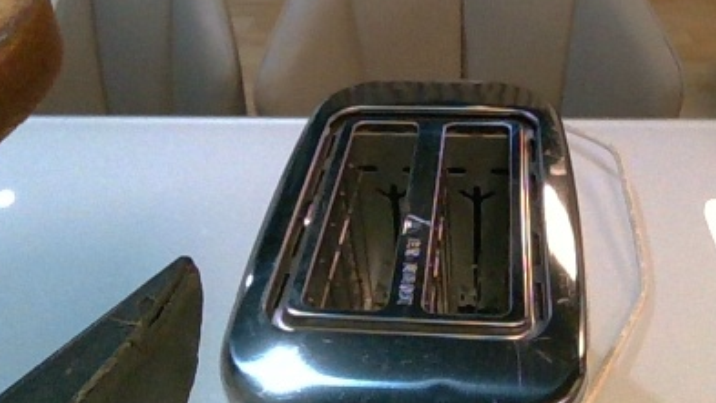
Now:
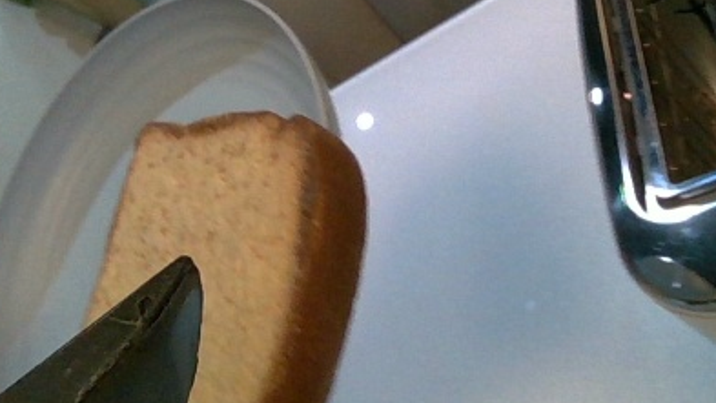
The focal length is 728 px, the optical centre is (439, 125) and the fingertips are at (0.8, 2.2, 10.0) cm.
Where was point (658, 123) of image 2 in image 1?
[318, 256]
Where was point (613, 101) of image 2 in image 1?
[291, 219]
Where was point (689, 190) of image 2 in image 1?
[315, 316]
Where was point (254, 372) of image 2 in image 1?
out of view
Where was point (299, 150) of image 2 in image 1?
[17, 2]
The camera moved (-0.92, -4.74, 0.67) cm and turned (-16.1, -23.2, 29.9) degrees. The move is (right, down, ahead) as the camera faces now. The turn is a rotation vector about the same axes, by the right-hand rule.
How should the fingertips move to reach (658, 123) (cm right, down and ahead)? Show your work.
Match in image 1: (318, 256)
Lens distortion: small
Corrected for the turn = (318, 256) rotated by (16.1, 23.2, -29.9) degrees = (635, 23)
Parallax in y = 23 − 123 = -100 px
Pixels from centre = 23 − 125 = -102 px
Depth = (focal length × move down − pixels from centre × move ahead) / parallax = (728 × (-4.74) − (-102) × 0.67) / (-100) = (-3450.72 − (-68.34)) / (-100) = -3382.38 / (-100) = 33.8 cm
Right of the camera = (x − centre x) × depth / focal length = (658 − 439) × 33.8 / 728 = 10.2 cm
Down from the camera = (y − centre y) × depth / focal length = (123 − 125) × 33.8 / 728 = -0.1 cm
From the fingertips = (right, down, depth) − fingertips = (10.2, -0.1, 33.8) − (0.8, 2.2, 10.0) = (9.4, -2.3, 23.8) cm
If I closed now, would that point be between the fingertips? no
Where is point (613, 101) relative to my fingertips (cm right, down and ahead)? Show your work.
Match in image 1: (291, 219)
Lens distortion: small
Corrected for the turn = (291, 219) rotated by (16.1, 23.2, -29.9) degrees = (592, 4)
Parallax in y = 4 − 101 = -97 px
Pixels from centre = 4 − 125 = -121 px
Depth = (focal length × move down − pixels from centre × move ahead) / parallax = (728 × (-4.74) − (-121) × 0.67) / (-97) = (-3450.72 − (-81.07)) / (-97) = -3369.65 / (-97) = 34.7 cm
Right of the camera = (x − centre x) × depth / focal length = (613 − 439) × 34.7 / 728 = 8.3 cm
Down from the camera = (y − centre y) × depth / focal length = (101 − 125) × 34.7 / 728 = -1.1 cm
From the fingertips = (right, down, depth) − fingertips = (8.3, -1.1, 34.7) − (0.8, 2.2, 10.0) = (7.5, -3.3, 24.7) cm
If I closed now, would that point be between the fingertips? no
